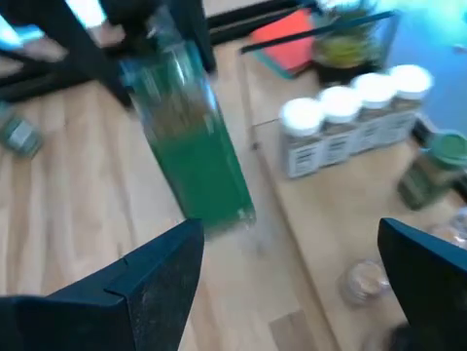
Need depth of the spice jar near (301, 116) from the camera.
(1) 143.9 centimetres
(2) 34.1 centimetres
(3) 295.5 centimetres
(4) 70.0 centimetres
2
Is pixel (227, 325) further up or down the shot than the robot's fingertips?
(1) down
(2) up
1
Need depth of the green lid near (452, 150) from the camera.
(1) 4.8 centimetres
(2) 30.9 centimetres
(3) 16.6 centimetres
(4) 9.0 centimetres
2
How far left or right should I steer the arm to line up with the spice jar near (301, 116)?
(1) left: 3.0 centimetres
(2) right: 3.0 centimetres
2
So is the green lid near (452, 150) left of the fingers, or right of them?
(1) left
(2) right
2
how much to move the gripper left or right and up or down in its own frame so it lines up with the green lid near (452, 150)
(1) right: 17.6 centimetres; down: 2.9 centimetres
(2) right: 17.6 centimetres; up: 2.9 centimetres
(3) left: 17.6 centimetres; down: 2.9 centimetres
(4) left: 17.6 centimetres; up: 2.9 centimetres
1
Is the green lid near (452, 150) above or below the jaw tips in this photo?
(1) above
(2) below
1
